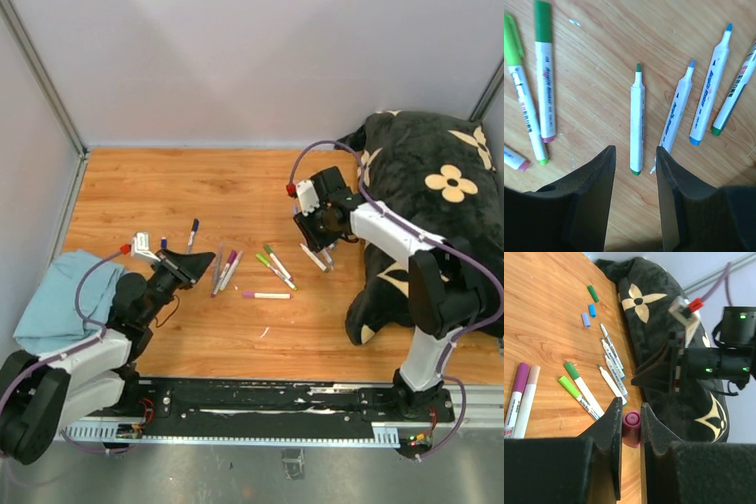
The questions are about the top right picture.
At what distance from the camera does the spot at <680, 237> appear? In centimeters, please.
6.1
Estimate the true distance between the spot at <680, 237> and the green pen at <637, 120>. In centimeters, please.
13.7
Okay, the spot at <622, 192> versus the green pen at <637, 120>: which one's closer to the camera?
green pen at <637, 120>
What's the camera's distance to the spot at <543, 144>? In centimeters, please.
21.1
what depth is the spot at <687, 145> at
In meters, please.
0.210
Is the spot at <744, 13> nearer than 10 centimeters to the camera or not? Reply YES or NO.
NO
